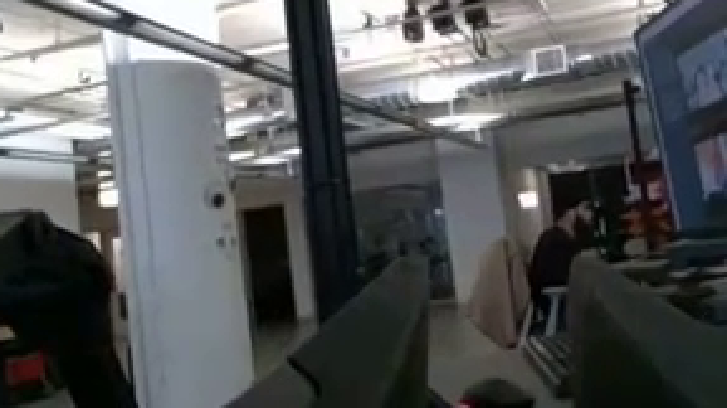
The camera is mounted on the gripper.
Q1. Taking depth into account, what's the distance between the surface at (330, 127) and the surface at (182, 343) in m?
A1. 3.67 meters

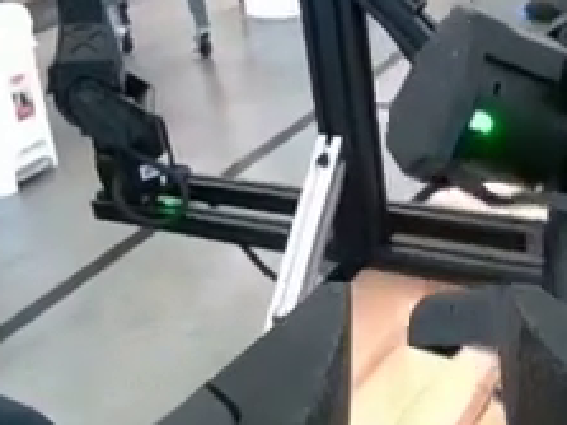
Q2. Taking depth into account, what's the distance between the surface at (288, 332) and the surface at (19, 232) in m?
A2. 2.77 meters

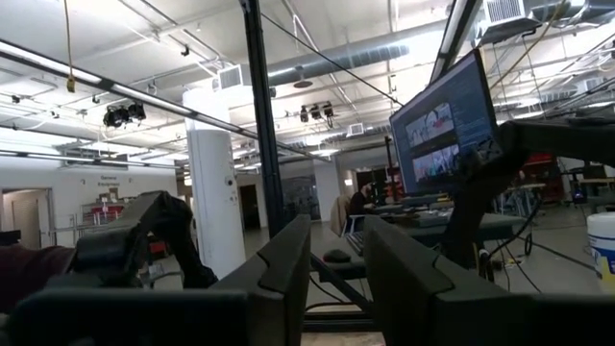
Q3. Taking depth into account, what's the distance between the surface at (404, 318) and the surface at (63, 135) in m?
A3. 6.67 meters

